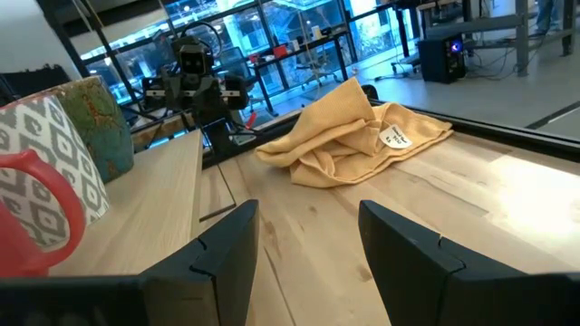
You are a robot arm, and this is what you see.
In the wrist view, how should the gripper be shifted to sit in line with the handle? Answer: left: 13.5 cm and up: 0.8 cm
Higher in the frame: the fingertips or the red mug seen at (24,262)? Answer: the fingertips
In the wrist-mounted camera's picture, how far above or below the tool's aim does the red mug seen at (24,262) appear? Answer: down: 4.0 cm
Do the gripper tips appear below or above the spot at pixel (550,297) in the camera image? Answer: above
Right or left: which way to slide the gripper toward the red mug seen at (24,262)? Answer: left
